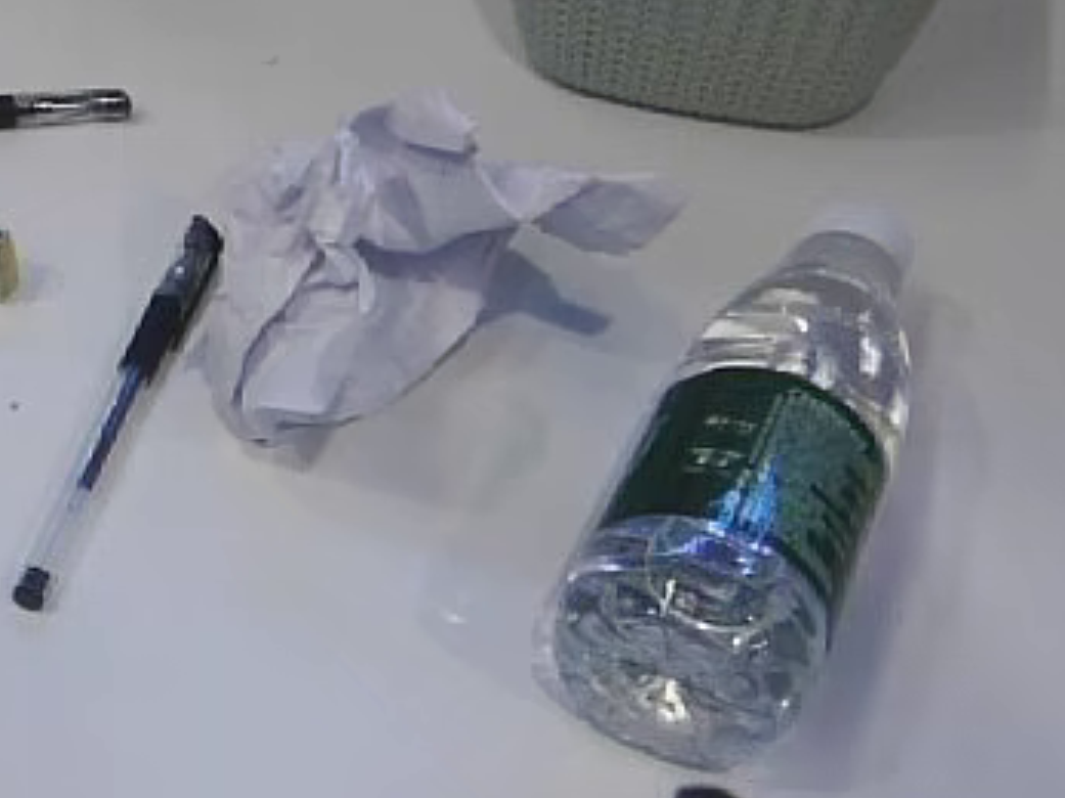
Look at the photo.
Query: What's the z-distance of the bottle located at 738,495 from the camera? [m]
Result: The camera is 0.343 m from the bottle located at 738,495.
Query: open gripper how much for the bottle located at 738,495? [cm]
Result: Best guess: 5.8 cm.
